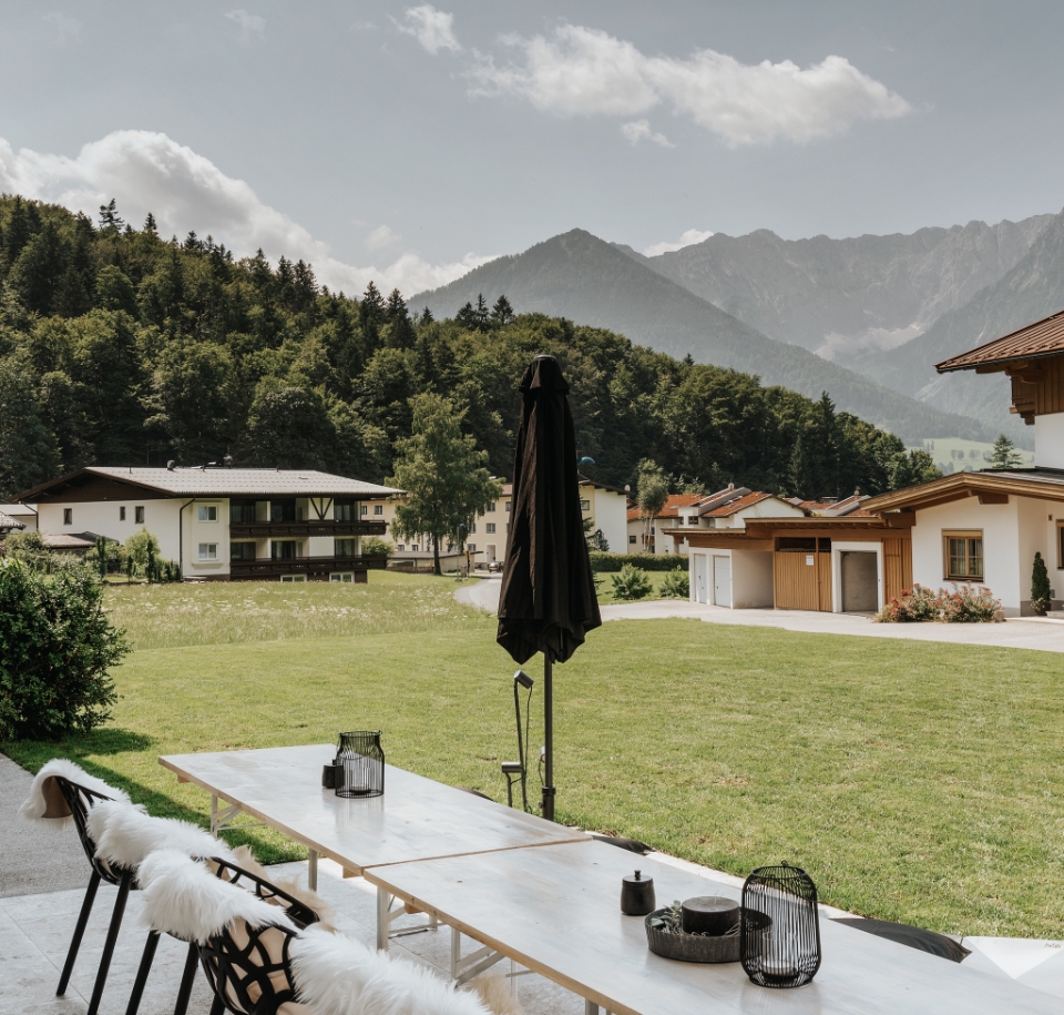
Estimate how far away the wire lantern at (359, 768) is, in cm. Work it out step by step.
Endpoints: (359, 730), (359, 797)
Physical size ≈ 27.7 cm
Size in pixels = 797 − 730 = 67 px
Focal length ≈ 1000 px
Depth = focal length × physical size ÷ size in pixels = 1000 × 27.7 ÷ 67 = 413.4 cm
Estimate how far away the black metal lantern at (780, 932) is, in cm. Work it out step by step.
Endpoints: (784, 862), (783, 987)
Physical size ≈ 28.2 cm
Size in pixels = √((784 − 783)² + (987 − 862)²) = 125 px
Depth = focal length × physical size ÷ size in pixels = 1000 × 28.2 ÷ 125 = 225.6 cm
